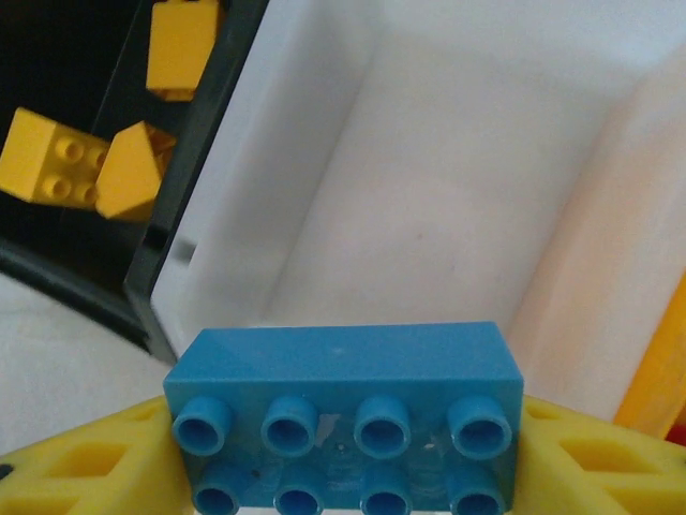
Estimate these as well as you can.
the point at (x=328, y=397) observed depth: 2.9 inches
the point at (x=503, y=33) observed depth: 6.1 inches
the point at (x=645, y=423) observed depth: 3.7 inches
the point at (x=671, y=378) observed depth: 3.7 inches
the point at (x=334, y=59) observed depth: 5.8 inches
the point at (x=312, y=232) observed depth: 7.5 inches
